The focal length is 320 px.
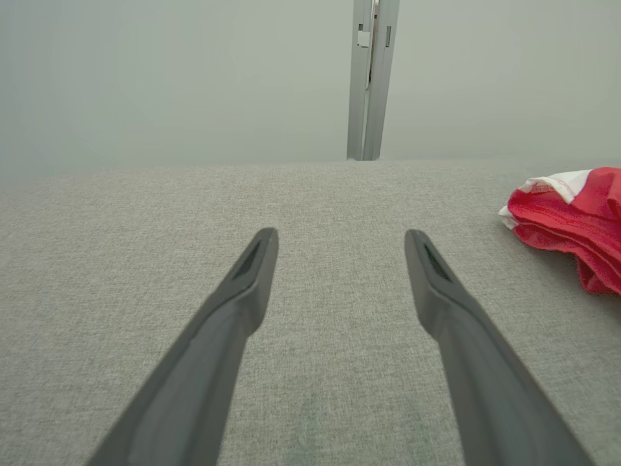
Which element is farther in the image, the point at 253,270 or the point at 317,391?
the point at 317,391

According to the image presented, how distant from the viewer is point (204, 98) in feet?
2.05

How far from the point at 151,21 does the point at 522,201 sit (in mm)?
641

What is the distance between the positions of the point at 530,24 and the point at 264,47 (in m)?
0.51

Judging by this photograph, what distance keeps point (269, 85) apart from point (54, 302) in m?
0.53

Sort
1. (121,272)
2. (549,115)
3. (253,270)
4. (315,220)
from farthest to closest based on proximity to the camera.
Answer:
1. (549,115)
2. (315,220)
3. (121,272)
4. (253,270)

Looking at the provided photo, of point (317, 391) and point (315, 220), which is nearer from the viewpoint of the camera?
point (317, 391)

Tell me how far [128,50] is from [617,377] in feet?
2.51

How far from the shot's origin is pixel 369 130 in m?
0.67

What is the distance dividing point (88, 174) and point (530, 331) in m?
0.47

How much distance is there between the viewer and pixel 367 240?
0.832 ft

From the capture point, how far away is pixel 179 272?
0.23 meters

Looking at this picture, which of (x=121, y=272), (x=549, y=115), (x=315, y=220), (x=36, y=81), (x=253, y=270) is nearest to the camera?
(x=253, y=270)

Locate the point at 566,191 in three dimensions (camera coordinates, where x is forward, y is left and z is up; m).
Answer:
(0.195, -0.170, 0.028)

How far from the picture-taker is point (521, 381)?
6.0 cm

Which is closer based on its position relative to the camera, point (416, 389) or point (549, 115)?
point (416, 389)

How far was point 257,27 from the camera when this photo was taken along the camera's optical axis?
553 millimetres

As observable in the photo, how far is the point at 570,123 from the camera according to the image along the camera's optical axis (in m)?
0.68

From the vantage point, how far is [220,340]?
0.07 meters

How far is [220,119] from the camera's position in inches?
25.60

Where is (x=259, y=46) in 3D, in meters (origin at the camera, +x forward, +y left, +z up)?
(0.570, 0.095, 0.345)

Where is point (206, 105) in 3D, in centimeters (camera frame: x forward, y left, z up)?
(63.2, 20.9, 25.7)

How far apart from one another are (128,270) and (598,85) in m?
0.93
